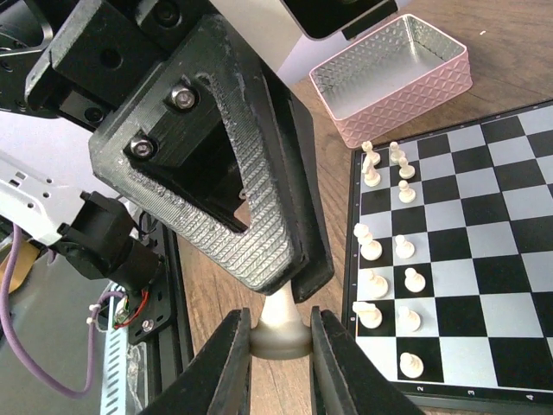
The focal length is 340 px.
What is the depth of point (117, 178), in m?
0.107
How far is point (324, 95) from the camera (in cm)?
56.5
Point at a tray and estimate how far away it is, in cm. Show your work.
Pixel: (406, 68)
Edge pixels: (328, 109), (456, 40)
Span in pixels = √((456 − 328)² + (109 − 40)²) = 145 px
True span ≈ 19.4 cm
Distance = focal length × true span ÷ span in pixels = 340 × 19.4 ÷ 145 = 45.5 cm
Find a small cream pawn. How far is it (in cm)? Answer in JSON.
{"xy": [408, 170], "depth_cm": 35.1}
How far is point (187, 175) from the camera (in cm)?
13.0
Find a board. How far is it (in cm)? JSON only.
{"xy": [477, 222], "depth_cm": 28.8}
